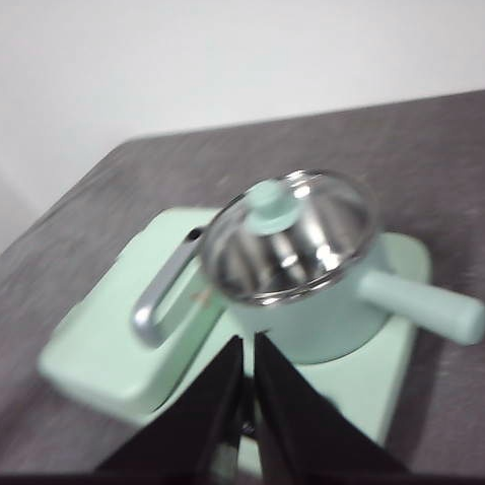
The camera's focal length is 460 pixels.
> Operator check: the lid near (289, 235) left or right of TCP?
right
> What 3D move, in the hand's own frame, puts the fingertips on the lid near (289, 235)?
right by 3.7 cm, down by 6.6 cm and forward by 26.1 cm
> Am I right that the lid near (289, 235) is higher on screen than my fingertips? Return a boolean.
true
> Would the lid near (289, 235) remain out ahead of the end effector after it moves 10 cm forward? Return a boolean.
true
